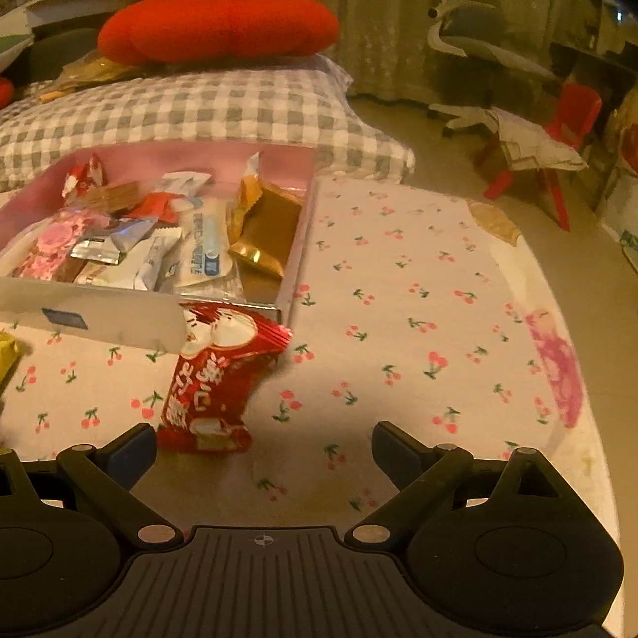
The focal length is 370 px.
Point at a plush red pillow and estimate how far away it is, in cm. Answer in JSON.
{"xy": [284, 34], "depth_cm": 36.3}
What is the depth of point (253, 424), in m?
0.173
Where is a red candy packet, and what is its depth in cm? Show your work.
Position in the image: (229, 348)
Edges: (208, 453), (241, 309)
Apparent size = √((241 - 208)² + (453 - 309)²) = 148 px
Physical size ≈ 6.5 cm
Distance = focal length · physical size / apparent size = 370 · 6.5 / 148 = 16.2 cm
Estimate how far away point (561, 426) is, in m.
0.160
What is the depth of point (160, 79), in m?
0.393
